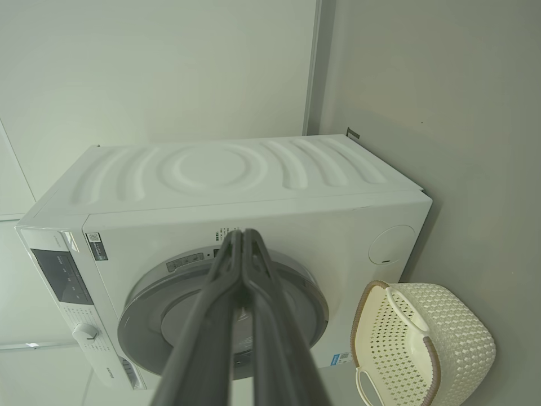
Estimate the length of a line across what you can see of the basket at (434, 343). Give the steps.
Actual size ≈ 30.2 cm
Opposite edges: (351, 343), (493, 343)
Size in the image = 493 - 351 = 142 px
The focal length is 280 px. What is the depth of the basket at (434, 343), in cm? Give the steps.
Distance from the camera = focal length × actual size / size in the image = 280 × 30.2 / 142 = 59.5 cm
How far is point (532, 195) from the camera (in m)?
0.39
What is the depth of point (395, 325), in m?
0.67
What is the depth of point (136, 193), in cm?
53.4
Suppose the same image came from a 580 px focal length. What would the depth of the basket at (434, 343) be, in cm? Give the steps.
Distance from the camera = focal length × actual size / size in the image = 580 × 30.2 / 142 = 123.4 cm
